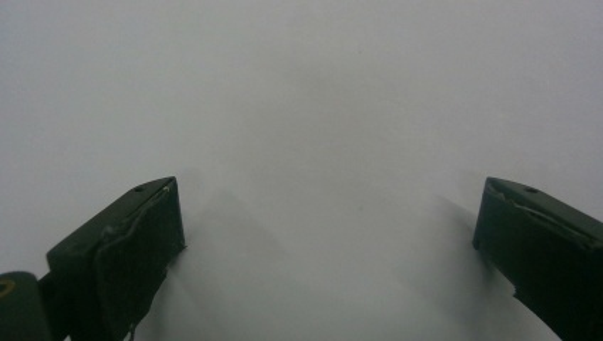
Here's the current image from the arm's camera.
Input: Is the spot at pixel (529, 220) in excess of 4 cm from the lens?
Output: Yes
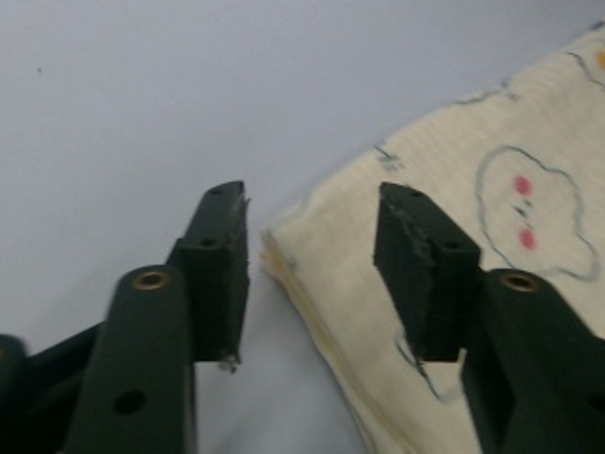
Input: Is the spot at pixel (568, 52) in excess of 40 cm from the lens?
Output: No
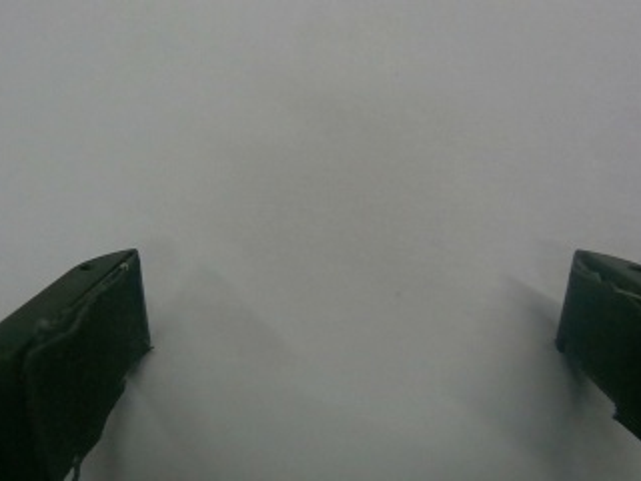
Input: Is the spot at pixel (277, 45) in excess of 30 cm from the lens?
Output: No
